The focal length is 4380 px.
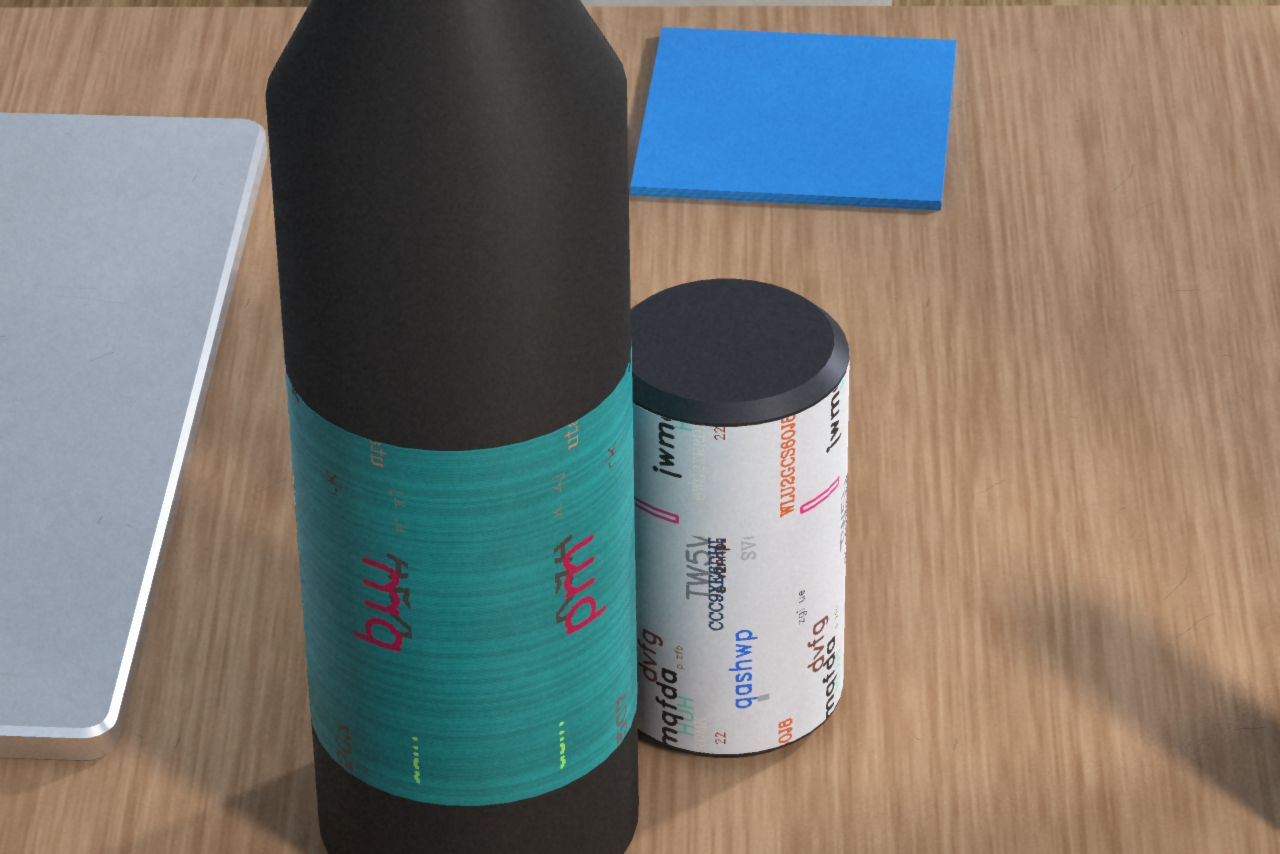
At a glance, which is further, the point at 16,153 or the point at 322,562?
the point at 16,153

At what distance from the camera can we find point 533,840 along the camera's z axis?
3.786 ft

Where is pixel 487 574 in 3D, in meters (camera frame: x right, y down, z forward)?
(-0.038, 0.037, 1.098)

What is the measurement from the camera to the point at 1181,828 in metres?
1.192

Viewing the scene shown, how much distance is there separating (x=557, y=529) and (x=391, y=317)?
79mm

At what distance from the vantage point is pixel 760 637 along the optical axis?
1.189m

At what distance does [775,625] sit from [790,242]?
10.42 inches

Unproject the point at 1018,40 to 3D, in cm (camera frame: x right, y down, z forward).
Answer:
(13.2, -13.5, 152.8)

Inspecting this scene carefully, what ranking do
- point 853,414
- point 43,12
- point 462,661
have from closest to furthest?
point 462,661 < point 853,414 < point 43,12

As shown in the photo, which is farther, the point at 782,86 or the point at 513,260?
the point at 782,86

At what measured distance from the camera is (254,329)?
4.563 ft

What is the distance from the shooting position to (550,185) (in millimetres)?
1039

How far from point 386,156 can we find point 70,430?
1.064 ft

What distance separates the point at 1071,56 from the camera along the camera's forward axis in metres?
1.519

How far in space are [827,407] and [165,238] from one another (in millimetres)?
329

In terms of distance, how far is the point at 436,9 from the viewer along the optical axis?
3.358 feet

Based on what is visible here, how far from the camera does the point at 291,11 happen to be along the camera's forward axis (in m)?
1.550
